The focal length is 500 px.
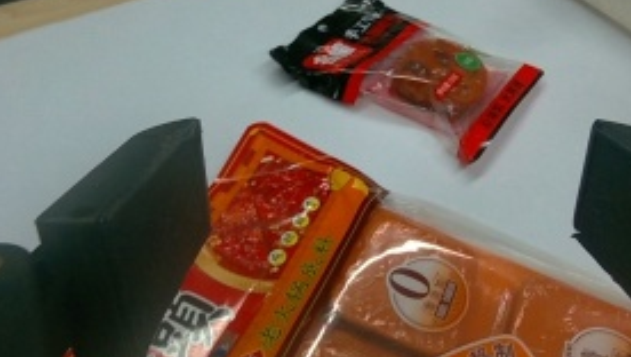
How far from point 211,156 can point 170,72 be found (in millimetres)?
83

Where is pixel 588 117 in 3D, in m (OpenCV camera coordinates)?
(0.180, -0.040, 0.310)

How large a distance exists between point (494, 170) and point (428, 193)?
45 millimetres

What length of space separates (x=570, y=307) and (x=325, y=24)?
0.25m

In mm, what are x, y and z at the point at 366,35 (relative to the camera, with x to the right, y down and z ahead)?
(37, -102, 350)

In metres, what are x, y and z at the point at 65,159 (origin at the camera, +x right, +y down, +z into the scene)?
(-0.140, -0.011, 0.294)

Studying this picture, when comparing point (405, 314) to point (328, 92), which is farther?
point (328, 92)

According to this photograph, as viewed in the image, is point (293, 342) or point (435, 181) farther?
point (435, 181)

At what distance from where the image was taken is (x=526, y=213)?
10.43 inches

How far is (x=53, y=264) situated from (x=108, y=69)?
300 mm

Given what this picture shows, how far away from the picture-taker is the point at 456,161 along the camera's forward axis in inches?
11.38

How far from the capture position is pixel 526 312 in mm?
212

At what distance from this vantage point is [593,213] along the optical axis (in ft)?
0.30

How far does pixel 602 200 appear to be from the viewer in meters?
0.09

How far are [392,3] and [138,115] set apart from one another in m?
0.21

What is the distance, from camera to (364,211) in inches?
9.77

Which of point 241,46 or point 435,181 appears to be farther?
point 241,46

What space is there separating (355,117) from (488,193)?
0.309 ft

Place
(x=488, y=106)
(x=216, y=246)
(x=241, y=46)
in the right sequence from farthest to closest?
(x=241, y=46)
(x=488, y=106)
(x=216, y=246)

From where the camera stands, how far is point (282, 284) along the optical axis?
23.1 cm

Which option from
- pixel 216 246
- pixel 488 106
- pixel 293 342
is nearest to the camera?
pixel 293 342

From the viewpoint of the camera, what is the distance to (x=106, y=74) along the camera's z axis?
1.111 feet

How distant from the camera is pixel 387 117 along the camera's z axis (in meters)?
0.31
